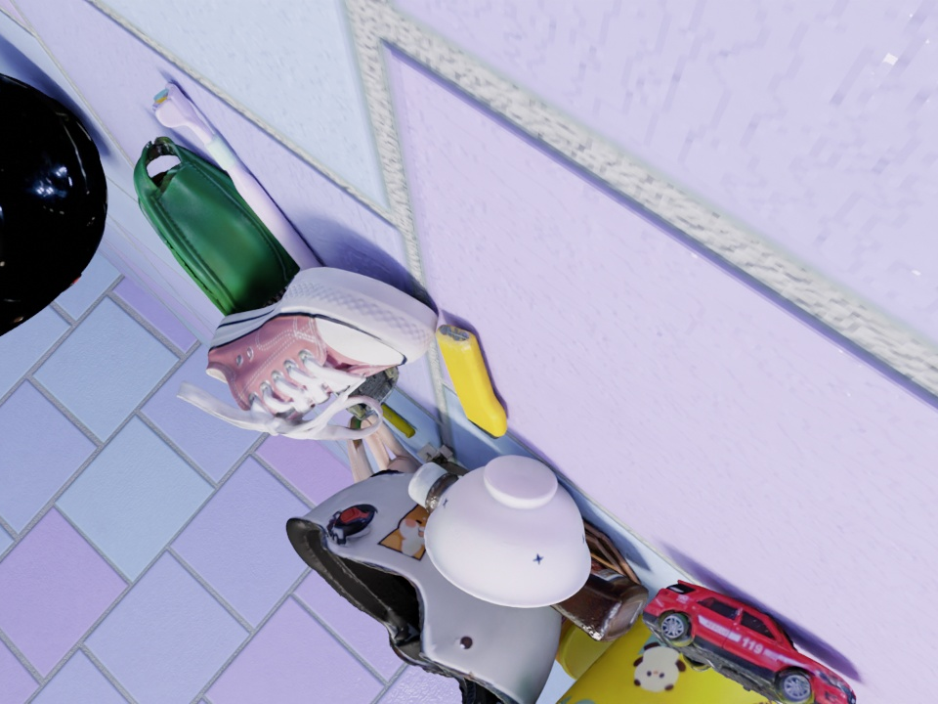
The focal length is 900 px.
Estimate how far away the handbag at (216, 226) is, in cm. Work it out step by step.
Edges: (146, 144), (269, 305)
True size across the view ≈ 14.8 cm
Size in pixels = √((269 - 146)² + (305 - 144)²) = 203 px
Distance from the camera = focal length · true size / size in pixels = 900 · 14.8 / 203 = 65.6 cm
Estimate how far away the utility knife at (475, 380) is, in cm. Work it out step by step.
Edges: (451, 325), (495, 438)
True size across the view ≈ 7.4 cm
Size in pixels = √((495 - 451)² + (438 - 325)²) = 121 px
Distance from the camera = focal length · true size / size in pixels = 900 · 7.4 / 121 = 55.0 cm
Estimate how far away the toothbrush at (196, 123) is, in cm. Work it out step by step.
Edges: (157, 94), (321, 263)
True size across the view ≈ 15.1 cm
Size in pixels = √((321 - 157)² + (263 - 94)²) = 235 px
Distance from the camera = focal length · true size / size in pixels = 900 · 15.1 / 235 = 57.8 cm
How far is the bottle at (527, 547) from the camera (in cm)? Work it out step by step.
Edges: (414, 473), (640, 614)
True size across the view ≈ 20.5 cm
Size in pixels = √((640 - 414)² + (614 - 473)²) = 266 px
Distance from the camera = focal length · true size / size in pixels = 900 · 20.5 / 266 = 69.4 cm
